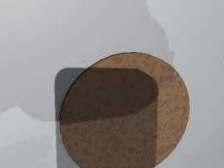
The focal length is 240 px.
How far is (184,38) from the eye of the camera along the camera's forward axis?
0.604ft

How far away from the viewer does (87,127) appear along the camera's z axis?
17.7 cm

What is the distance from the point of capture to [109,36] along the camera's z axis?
16.6 cm

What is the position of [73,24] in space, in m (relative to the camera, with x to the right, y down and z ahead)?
(-0.026, -0.039, 0.156)

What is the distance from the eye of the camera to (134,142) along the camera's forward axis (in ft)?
0.63

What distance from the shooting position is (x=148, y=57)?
0.17 metres

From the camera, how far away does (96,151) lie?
7.28 inches

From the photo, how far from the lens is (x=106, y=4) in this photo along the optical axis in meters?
0.16

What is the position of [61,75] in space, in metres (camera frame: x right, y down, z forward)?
(-0.035, -0.006, 0.163)

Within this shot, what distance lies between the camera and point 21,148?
0.17 metres
